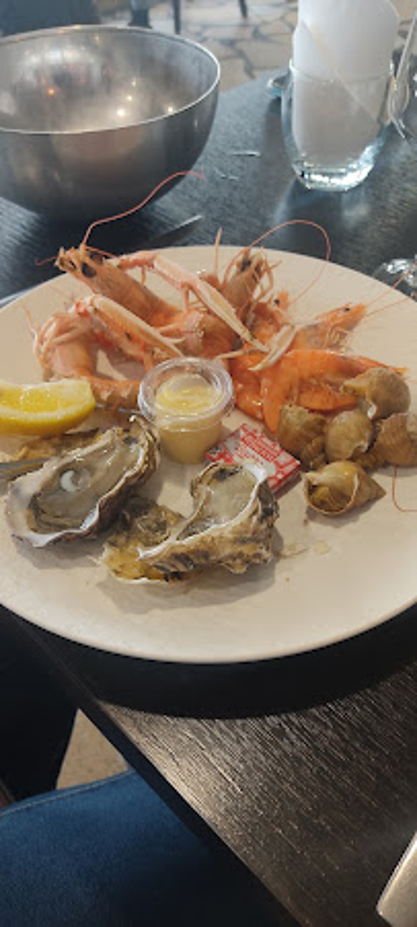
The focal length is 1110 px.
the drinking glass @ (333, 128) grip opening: 83 mm.
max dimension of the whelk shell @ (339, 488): 41 mm.
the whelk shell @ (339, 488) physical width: 28 mm.
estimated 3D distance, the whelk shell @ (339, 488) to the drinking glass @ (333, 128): 334 mm.
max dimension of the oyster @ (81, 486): 95 mm.
